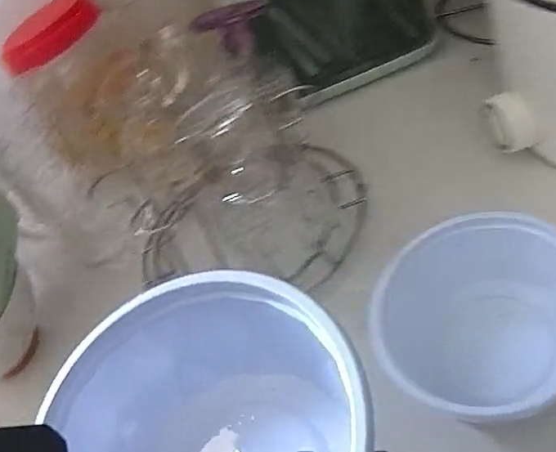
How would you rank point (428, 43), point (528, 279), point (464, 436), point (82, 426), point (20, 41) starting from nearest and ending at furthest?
point (82, 426) < point (464, 436) < point (528, 279) < point (20, 41) < point (428, 43)

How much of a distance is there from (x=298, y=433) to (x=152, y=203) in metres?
0.318

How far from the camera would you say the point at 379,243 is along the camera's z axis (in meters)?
0.384

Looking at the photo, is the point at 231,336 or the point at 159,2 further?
the point at 159,2

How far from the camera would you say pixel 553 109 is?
33.4 centimetres

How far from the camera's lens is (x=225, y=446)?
0.581 feet

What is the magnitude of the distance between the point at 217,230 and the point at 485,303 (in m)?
0.160

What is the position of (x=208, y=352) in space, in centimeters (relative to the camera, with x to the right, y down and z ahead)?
(-2.2, 3.9, 18.3)

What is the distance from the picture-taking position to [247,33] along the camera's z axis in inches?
15.93

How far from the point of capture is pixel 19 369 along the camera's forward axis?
1.433 ft

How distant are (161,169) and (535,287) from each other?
10.12 inches

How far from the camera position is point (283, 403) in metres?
0.174

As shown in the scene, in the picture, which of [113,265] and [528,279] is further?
[113,265]

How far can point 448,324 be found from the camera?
0.328m

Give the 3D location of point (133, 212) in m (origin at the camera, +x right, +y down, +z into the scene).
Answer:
(-0.112, -0.012, 0.456)

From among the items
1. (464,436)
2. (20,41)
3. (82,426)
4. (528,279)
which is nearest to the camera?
(82,426)

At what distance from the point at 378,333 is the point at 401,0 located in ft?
0.996

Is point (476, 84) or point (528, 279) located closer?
point (528, 279)

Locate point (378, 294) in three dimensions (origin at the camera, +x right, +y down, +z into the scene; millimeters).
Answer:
(51, 35, 303)

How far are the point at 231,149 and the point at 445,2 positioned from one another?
338 millimetres

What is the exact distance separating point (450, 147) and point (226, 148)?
17.9 cm

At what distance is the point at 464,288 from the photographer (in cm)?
32.8

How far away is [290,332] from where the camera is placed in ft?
0.542
